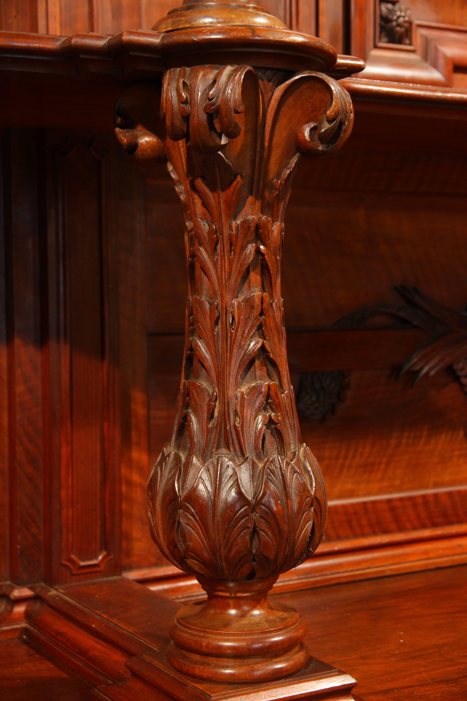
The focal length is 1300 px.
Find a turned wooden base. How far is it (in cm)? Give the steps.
Position in the image: (237, 634)
Edge pixels: (169, 631), (304, 636)
Size in pixels = √((304 − 169)² + (636 − 631)²) = 135 px
Physical size ≈ 7.8 cm
Distance = focal length × physical size / size in pixels = 1300 × 7.8 / 135 = 75.1 cm
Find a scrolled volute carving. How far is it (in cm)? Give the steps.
Position in the image: (203, 104)
Edge pixels: (187, 144), (221, 66)
Size in pixels = √((221 − 187)² + (144 − 66)²) = 85 px
Physical size ≈ 4.7 cm
Distance = focal length × physical size / size in pixels = 1300 × 4.7 / 85 = 71.9 cm
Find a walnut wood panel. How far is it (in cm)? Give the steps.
Position in the image: (83, 362)
Edge pixels: (80, 137), (87, 575)
Size in pixels = √((87 − 80)² + (575 − 137)²) = 438 px
Physical size ≈ 33.1 cm
Distance = focal length × physical size / size in pixels = 1300 × 33.1 / 438 = 98.2 cm
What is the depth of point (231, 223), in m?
0.746
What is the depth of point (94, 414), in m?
0.990
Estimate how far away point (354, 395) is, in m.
1.119
